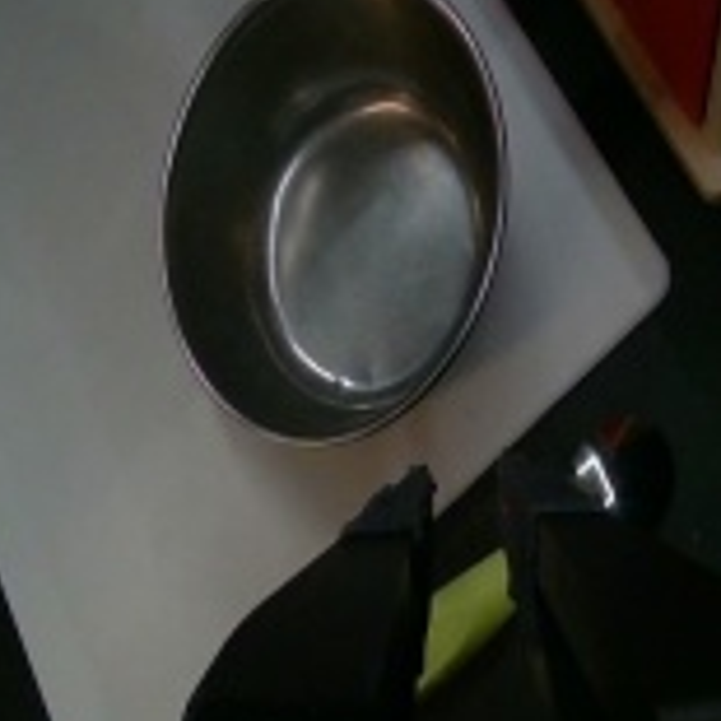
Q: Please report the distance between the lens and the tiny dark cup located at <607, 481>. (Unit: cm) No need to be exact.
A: 21
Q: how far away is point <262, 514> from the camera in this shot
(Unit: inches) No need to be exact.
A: 10
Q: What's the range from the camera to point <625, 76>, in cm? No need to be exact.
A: 24
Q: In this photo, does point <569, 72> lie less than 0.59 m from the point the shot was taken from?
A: Yes
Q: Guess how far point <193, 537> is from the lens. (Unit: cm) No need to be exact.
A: 27
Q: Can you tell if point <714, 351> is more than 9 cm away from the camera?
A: Yes
